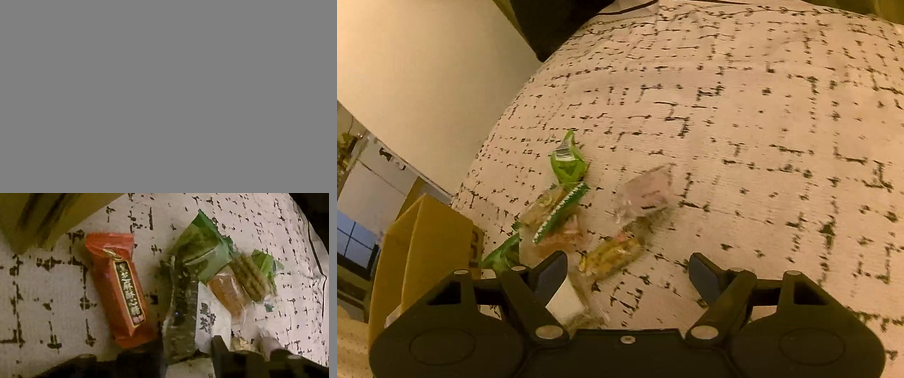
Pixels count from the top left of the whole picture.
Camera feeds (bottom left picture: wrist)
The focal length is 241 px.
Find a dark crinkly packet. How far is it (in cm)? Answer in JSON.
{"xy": [179, 314], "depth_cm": 13.5}
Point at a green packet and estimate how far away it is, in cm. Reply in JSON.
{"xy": [204, 252], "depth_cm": 15.9}
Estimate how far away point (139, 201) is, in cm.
17.0
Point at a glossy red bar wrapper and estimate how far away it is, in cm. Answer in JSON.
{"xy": [118, 291], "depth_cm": 12.1}
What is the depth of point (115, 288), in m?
0.121
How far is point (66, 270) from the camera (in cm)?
11.6
